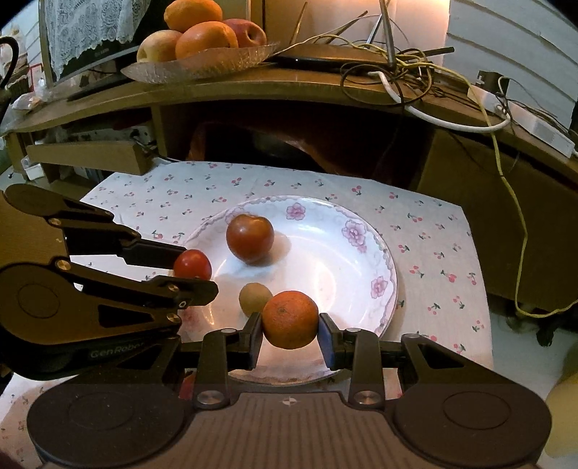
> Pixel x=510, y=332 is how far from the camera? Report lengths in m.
0.46 metres
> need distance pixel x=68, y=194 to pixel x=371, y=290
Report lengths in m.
0.87 metres
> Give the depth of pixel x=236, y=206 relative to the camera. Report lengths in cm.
25 centimetres
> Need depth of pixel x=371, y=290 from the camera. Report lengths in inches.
8 inches
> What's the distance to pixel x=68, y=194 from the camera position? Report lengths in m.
0.59 metres
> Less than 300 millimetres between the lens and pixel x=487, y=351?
Yep
